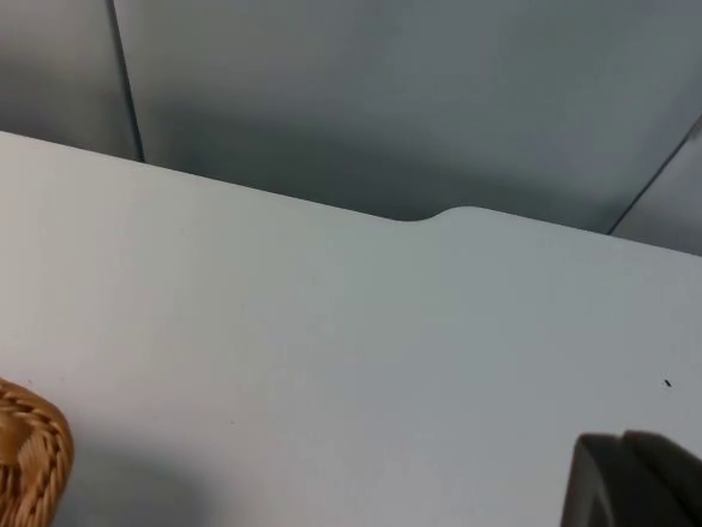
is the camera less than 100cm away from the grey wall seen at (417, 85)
yes

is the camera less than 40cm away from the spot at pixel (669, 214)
no

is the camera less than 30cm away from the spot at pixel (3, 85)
no

